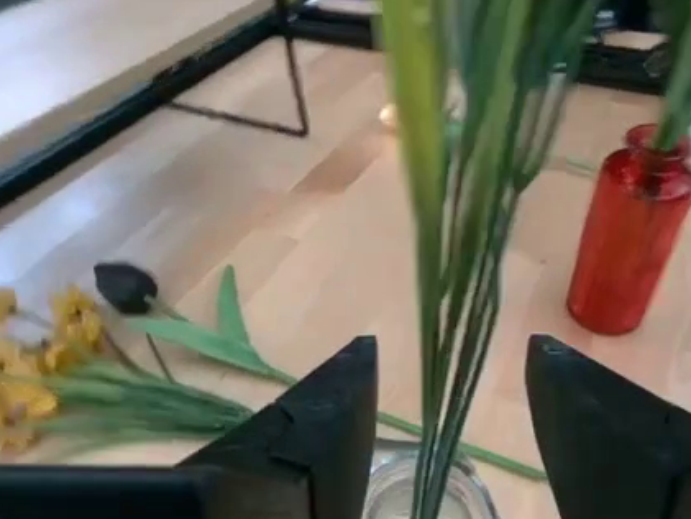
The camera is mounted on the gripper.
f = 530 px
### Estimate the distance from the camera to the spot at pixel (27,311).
approx. 40.2cm

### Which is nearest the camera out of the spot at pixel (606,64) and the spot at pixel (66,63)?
the spot at pixel (66,63)

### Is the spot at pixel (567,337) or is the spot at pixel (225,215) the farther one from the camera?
the spot at pixel (225,215)

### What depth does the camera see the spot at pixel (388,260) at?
approx. 40.7cm

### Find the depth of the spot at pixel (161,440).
approx. 31.4cm

